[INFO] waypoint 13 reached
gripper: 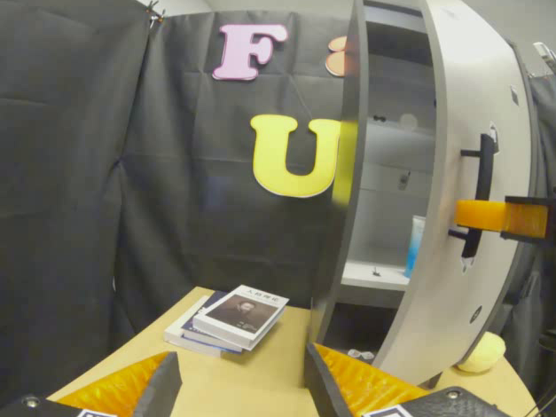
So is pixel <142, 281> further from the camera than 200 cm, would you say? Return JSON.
{"result": false}
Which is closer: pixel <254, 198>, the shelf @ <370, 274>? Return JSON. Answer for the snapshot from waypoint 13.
{"result": "shelf @ <370, 274>"}
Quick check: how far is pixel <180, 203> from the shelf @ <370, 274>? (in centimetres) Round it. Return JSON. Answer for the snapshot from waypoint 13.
{"result_cm": 77}
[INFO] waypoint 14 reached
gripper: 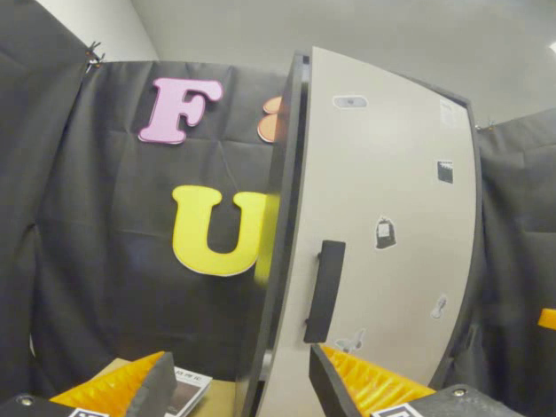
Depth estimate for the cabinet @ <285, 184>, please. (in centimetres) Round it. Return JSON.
{"result_cm": 43}
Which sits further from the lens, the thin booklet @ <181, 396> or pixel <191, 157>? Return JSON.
{"result": "pixel <191, 157>"}
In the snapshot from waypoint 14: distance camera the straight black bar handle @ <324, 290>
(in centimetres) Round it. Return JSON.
{"result_cm": 38}
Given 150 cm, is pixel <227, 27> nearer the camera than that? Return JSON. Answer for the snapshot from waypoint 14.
{"result": false}
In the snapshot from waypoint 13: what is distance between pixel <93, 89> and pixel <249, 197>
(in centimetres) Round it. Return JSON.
{"result_cm": 77}
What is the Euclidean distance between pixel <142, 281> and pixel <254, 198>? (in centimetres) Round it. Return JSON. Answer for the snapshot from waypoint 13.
{"result_cm": 63}
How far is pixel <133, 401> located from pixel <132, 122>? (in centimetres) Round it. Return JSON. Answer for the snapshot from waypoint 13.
{"result_cm": 118}
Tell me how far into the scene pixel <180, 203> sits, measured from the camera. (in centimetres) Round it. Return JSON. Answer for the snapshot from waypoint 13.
{"result_cm": 103}
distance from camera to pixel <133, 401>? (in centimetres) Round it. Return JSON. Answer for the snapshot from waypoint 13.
{"result_cm": 8}
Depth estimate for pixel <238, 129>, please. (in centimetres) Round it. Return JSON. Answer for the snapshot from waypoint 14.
{"result_cm": 104}
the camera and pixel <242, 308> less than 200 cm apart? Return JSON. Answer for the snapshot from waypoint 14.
{"result": true}
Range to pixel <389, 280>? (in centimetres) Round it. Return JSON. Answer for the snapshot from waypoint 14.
{"result_cm": 43}
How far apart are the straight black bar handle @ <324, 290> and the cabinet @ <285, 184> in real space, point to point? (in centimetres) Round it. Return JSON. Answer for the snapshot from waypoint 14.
{"result_cm": 19}
